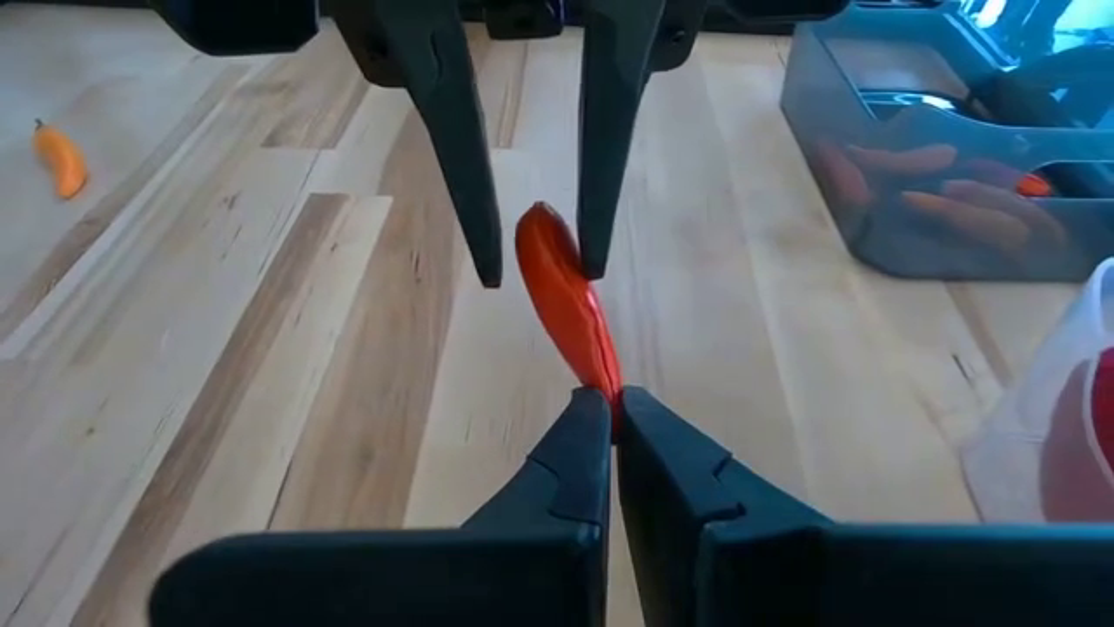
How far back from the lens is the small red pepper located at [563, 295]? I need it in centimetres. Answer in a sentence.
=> The small red pepper located at [563, 295] has a depth from the camera of 11.8 centimetres.
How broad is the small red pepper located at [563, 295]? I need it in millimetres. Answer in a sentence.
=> Edge to edge, the small red pepper located at [563, 295] spans 12 millimetres.
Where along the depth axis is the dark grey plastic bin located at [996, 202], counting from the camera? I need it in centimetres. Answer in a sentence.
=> The z-distance from the camera to the dark grey plastic bin located at [996, 202] is 22.5 centimetres.
